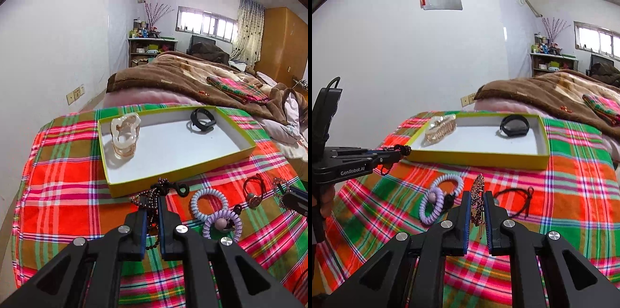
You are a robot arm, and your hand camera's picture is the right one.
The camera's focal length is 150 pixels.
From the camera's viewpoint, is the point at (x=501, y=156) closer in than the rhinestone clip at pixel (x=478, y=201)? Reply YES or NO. NO.
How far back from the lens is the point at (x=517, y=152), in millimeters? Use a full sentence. In camera coordinates, the point at (x=517, y=152) has a depth of 260 mm.
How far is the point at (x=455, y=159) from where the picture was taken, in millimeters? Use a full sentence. Looking through the camera, the point at (x=455, y=159) is about 254 mm away.
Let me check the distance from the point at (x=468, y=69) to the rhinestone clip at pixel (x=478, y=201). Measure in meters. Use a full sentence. The point at (x=468, y=69) and the rhinestone clip at pixel (x=478, y=201) are 1.358 m apart.
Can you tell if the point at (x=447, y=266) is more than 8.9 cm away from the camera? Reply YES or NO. YES.
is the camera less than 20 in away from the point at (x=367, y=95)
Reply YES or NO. NO.
